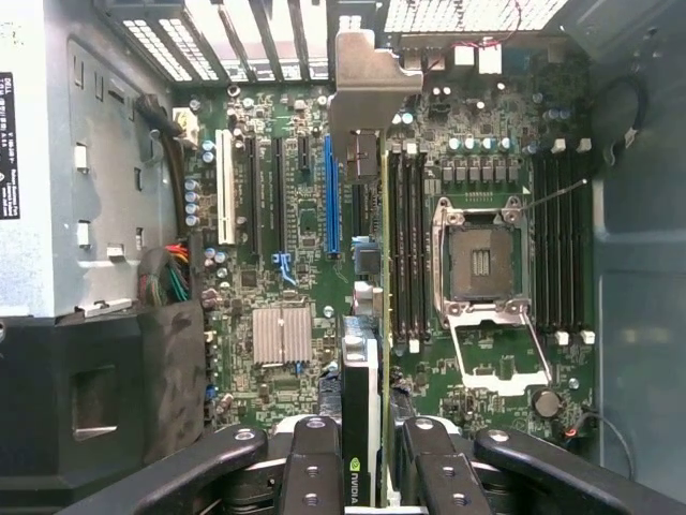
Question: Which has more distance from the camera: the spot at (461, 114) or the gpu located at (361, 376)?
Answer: the spot at (461, 114)

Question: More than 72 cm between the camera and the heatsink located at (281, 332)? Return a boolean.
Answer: false

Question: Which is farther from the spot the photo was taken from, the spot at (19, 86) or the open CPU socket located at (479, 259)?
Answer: the open CPU socket located at (479, 259)

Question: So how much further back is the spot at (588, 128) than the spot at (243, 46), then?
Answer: 5.9 cm

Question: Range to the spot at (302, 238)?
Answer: 33.2 cm

